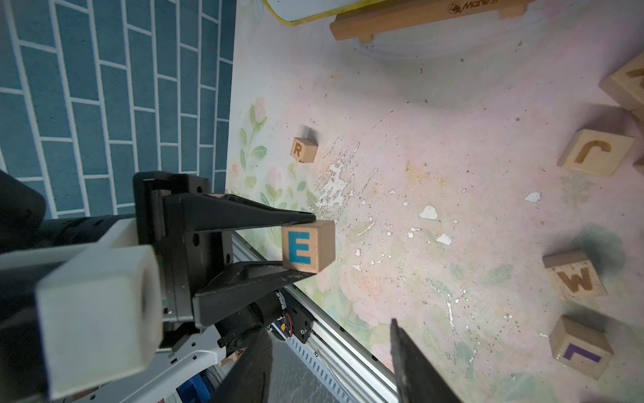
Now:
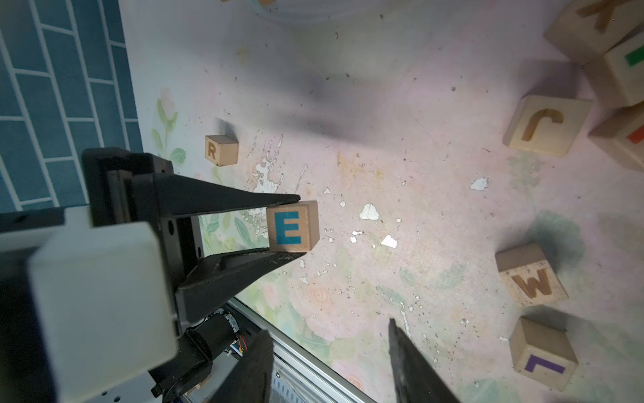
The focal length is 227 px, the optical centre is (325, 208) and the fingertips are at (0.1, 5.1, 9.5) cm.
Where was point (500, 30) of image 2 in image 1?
[562, 78]
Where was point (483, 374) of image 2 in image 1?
[521, 368]
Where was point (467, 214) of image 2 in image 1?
[519, 221]
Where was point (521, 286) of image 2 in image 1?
[565, 281]
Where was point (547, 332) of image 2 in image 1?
[587, 330]
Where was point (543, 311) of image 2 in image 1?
[584, 312]
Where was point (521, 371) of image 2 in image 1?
[560, 358]
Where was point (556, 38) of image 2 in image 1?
[609, 89]
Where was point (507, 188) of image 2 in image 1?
[558, 202]
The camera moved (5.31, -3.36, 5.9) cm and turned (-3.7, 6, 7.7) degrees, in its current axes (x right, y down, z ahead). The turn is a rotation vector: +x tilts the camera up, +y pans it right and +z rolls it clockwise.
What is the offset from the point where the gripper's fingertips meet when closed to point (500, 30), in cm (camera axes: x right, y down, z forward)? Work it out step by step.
Same point in image 1: (562, 78)
Lens distortion: small
Without the rotation = (562, 78) rotated by (3.7, -6, -7.7) degrees = (507, 43)
Disparity in y = 43 - 30 = 13 px
Pixels from centre = 43 - 208 = -165 px
Depth = (focal length · move down - pixels from centre · move ahead) / disparity = (227 · (-3.36) - (-165) · 5.9) / 13 = (-762.72 - (-973.5)) / 13 = 210.78 / 13 = 16.2 cm
Right of the camera ≈ 12.6 cm
Down from the camera ≈ -11.9 cm
Offset = (right, down, depth) - fingertips = (12.6, -11.9, 16.2) - (0.1, 5.1, 9.5) = (12.5, -17.0, 6.7) cm
Between the fingers? no
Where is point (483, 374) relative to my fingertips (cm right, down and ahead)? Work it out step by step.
Same point in image 1: (521, 368)
Lens distortion: small
Without the rotation = (521, 368) rotated by (3.7, -6, -7.7) degrees = (493, 313)
Disparity in y = 313 - 374 = -61 px
Pixels from centre = 313 - 208 = 105 px
Depth = (focal length · move down - pixels from centre · move ahead) / disparity = (227 · (-3.36) - 105 · 5.9) / (-61) = (-762.72 - 619.5) / (-61) = -1382.22 / (-61) = 22.7 cm
Right of the camera ≈ 16.0 cm
Down from the camera ≈ 15.6 cm
Offset = (right, down, depth) - fingertips = (16.0, 15.6, 22.7) - (0.1, 5.1, 9.5) = (15.9, 10.5, 13.2) cm
Between the fingers? no
